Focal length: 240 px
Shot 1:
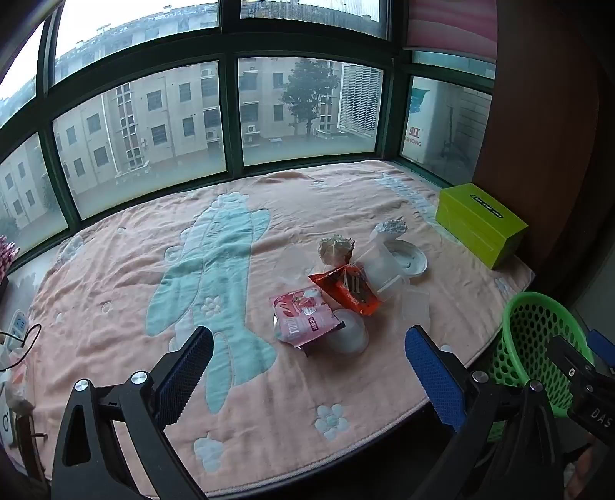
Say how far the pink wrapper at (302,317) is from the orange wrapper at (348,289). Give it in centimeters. 7.1 centimetres
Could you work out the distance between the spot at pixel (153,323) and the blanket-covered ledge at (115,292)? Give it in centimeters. 13.5 centimetres
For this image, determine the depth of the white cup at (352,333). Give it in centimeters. 28.9 centimetres
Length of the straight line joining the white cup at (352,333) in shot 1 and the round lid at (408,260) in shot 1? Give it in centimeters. 20.0 centimetres
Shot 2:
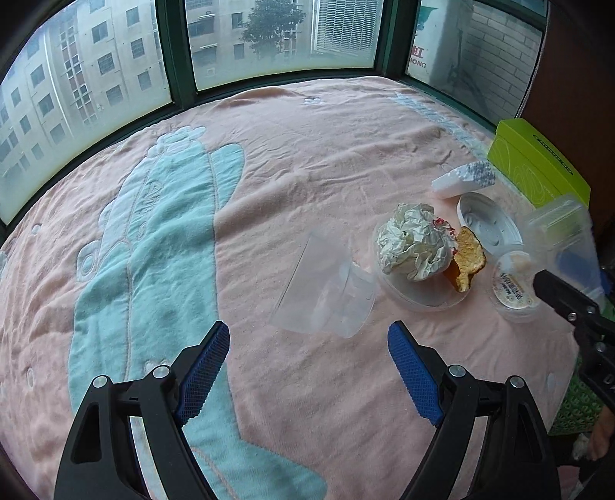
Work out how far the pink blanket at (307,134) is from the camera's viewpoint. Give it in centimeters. 29.0 centimetres
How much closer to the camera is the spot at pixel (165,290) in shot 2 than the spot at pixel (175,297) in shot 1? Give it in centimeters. 18.0 centimetres
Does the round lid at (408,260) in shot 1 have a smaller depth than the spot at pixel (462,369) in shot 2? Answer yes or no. no
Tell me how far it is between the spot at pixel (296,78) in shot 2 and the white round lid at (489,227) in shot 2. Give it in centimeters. 53.6 centimetres
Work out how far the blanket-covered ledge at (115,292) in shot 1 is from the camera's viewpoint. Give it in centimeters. 33.9 centimetres
